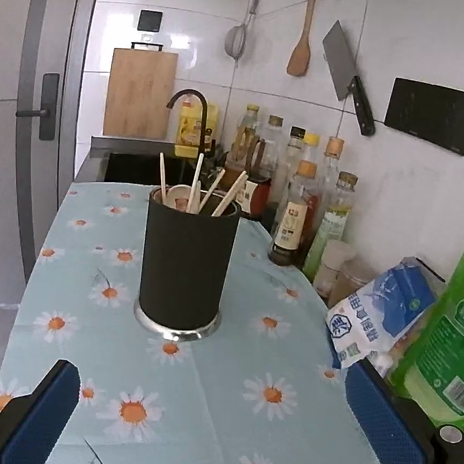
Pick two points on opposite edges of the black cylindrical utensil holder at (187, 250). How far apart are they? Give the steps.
True size ≈ 9.9 cm
Edges: (143, 256), (228, 265)
Size in pixels = √((228 − 143)² + (265 − 256)²) = 85 px
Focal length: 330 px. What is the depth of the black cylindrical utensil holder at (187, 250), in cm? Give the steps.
Distance from the camera = focal length × true size / size in pixels = 330 × 9.9 / 85 = 38.4 cm
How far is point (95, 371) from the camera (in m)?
0.336
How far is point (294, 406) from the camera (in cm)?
34.7
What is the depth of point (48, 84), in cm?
103.5
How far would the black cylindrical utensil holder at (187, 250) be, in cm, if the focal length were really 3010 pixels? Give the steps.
Distance from the camera = focal length × true size / size in pixels = 3010 × 9.9 / 85 = 350.6 cm
